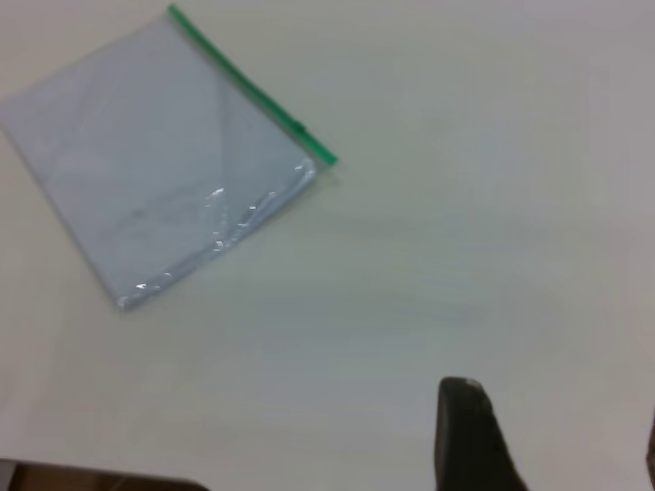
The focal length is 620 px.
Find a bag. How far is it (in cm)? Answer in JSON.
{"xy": [155, 153], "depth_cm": 62.1}
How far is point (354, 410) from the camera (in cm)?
47.4
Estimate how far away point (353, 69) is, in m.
0.647
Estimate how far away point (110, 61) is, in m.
0.690
